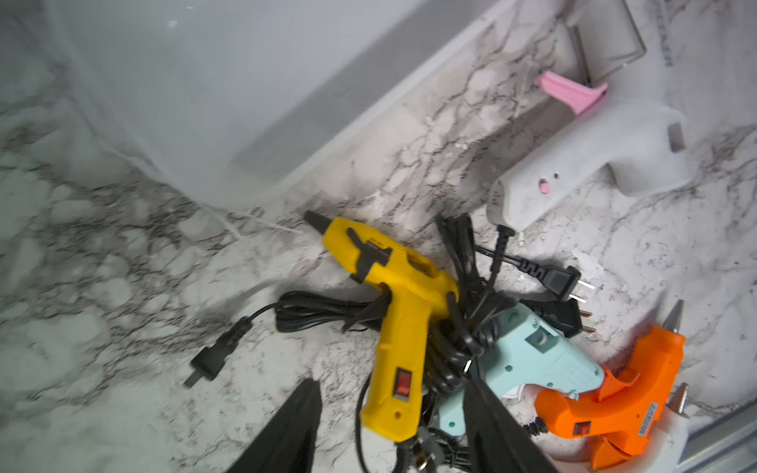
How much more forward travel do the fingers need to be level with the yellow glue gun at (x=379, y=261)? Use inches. About 3.5 inches
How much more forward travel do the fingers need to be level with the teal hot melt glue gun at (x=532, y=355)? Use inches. About 2.9 inches
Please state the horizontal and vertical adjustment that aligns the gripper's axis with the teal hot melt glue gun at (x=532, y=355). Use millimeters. 106 millimeters to the right and 69 millimeters down
